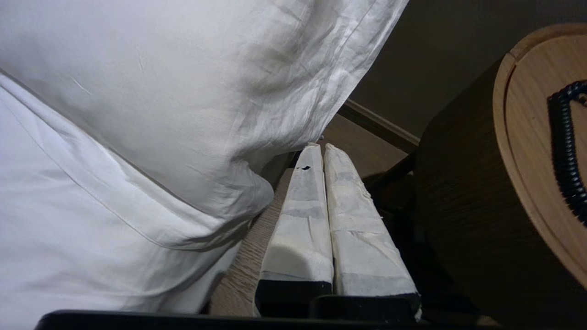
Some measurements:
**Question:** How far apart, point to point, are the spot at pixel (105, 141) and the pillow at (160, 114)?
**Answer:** Roughly 57 millimeters in a straight line.

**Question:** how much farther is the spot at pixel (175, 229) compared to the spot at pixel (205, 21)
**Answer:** Close to 39 millimeters.

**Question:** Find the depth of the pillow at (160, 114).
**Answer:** 201 millimeters or so.

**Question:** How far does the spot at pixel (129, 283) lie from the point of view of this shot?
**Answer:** Around 221 millimeters.

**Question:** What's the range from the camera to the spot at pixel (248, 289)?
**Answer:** That's 726 millimeters.

